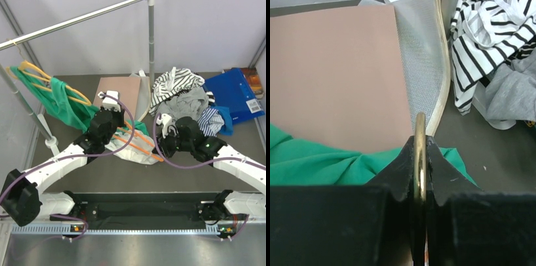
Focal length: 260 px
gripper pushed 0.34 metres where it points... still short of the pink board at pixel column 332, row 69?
no

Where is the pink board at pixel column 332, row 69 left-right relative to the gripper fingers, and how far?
left: 0.149 metres

